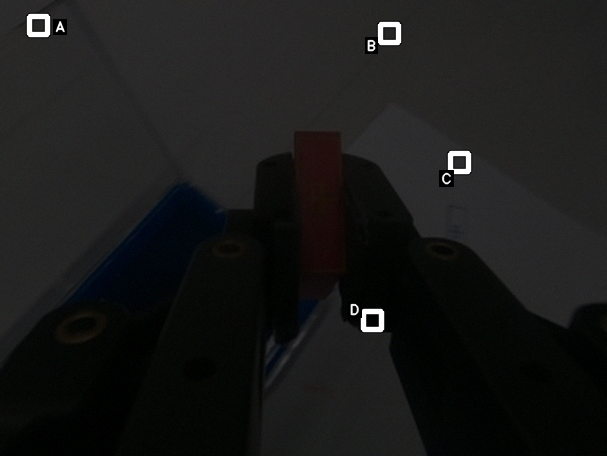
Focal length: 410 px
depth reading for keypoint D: 9 cm.
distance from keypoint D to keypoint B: 22 cm.
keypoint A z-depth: 23 cm.
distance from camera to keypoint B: 26 cm.
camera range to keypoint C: 23 cm.
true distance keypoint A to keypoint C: 25 cm.
